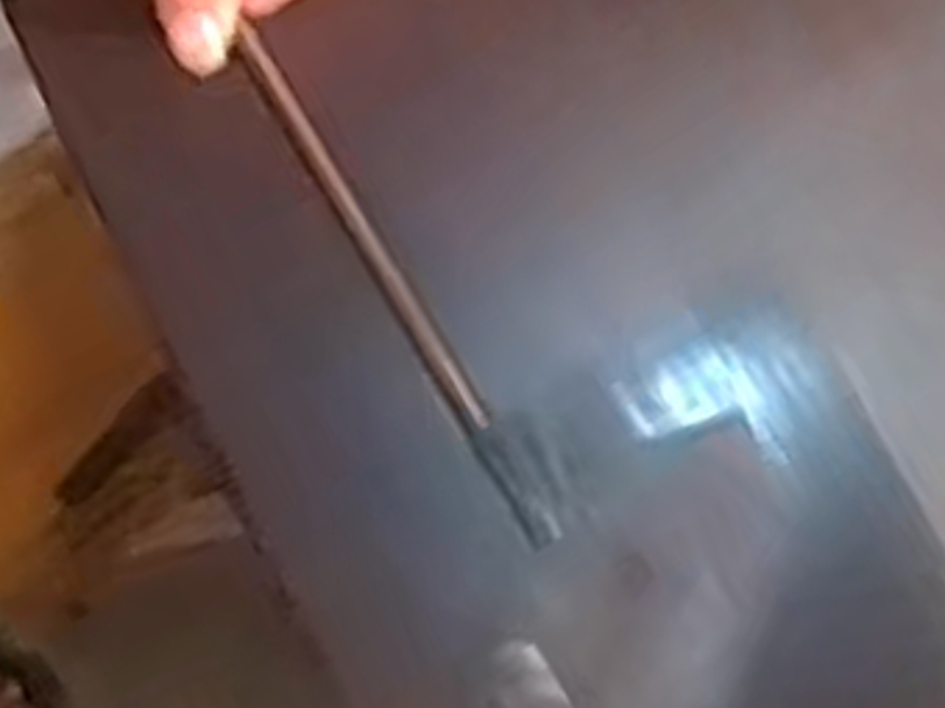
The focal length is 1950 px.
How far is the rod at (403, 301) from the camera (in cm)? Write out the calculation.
Endpoints: (242, 25), (560, 537)
Physical size ≈ 16.2 cm
Size in the image = √((560 - 242)² + (537 - 25)²) = 603 px
Depth = focal length · physical size / size in the image = 1950 · 16.2 / 603 = 52.4 cm
